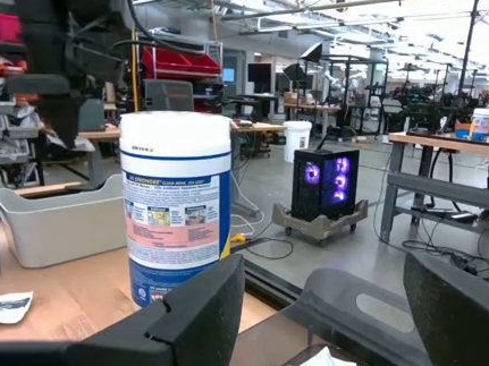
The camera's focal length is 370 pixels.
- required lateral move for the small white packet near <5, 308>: left
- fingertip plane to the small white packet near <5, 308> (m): 0.238
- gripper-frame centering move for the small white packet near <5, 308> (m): 0.321 left / 0.193 down
